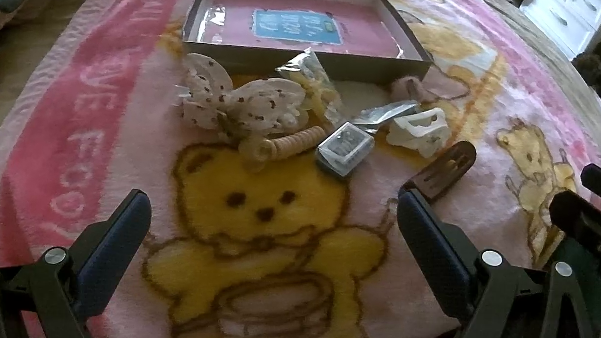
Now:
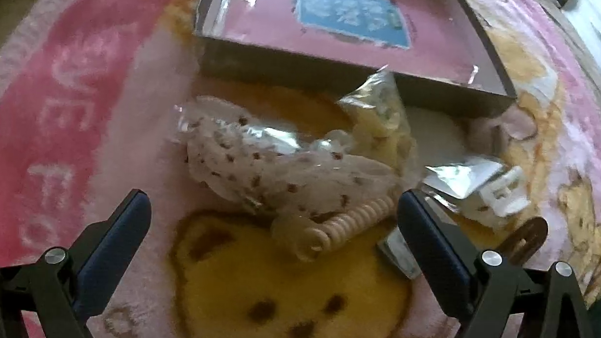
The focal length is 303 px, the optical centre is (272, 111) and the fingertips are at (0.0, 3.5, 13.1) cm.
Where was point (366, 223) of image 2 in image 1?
[303, 143]
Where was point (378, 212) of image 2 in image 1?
[313, 137]
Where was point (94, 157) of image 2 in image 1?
[119, 123]
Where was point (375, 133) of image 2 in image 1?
[303, 86]
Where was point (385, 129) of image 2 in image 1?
[310, 83]
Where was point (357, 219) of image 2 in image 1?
[296, 139]
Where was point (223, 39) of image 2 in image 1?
[202, 45]
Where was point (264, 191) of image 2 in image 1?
[234, 127]
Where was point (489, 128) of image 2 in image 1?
[403, 82]
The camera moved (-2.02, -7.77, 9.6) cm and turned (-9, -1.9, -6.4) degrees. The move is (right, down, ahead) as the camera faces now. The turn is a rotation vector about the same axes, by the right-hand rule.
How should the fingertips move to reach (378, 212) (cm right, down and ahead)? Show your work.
Same point in image 1: (313, 137)
Lens distortion: too large to triangulate
Depth by eye ≈ 17.2 cm
Right of the camera ≈ 6.6 cm
Down from the camera ≈ 6.3 cm
From the fingertips = (right, down, depth) - fingertips = (6.6, 6.3, 17.2) - (0.0, 3.5, 13.1) = (6.6, 2.8, 4.1) cm
Between the fingers? no
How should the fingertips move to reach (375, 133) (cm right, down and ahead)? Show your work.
Same point in image 1: (303, 86)
Lens distortion: small
Corrected for the turn = (303, 86) rotated by (9, 1.9, 6.4) degrees = (319, 41)
Parallax in y = 41 - 133 = -92 px
Pixels from centre = 41 - 111 = -70 px
Depth = (focal length · move down - pixels from centre · move ahead) / parallax = (303 · (-7.77) - (-70) · 9.6) / (-92) = (-2354.31 - (-672)) / (-92) = -1682.31 / (-92) = 18.3 cm
Right of the camera ≈ 6.5 cm
Down from the camera ≈ 1.4 cm
From the fingertips = (right, down, depth) - fingertips = (6.5, 1.4, 18.3) - (0.0, 3.5, 13.1) = (6.5, -2.1, 5.2) cm
Between the fingers? no
